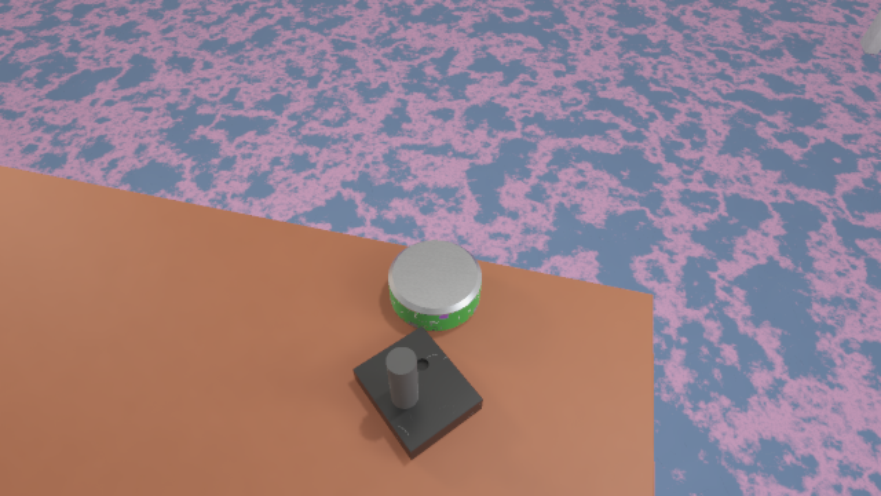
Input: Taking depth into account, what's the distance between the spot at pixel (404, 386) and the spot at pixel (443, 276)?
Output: 12.3 centimeters
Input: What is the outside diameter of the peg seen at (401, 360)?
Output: 2.2 centimeters
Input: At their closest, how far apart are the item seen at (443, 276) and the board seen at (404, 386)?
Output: 0.4 centimeters
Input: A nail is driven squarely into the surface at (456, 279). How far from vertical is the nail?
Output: 0°
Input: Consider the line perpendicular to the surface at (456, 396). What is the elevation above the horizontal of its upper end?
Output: 90°
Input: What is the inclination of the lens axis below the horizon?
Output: 50°
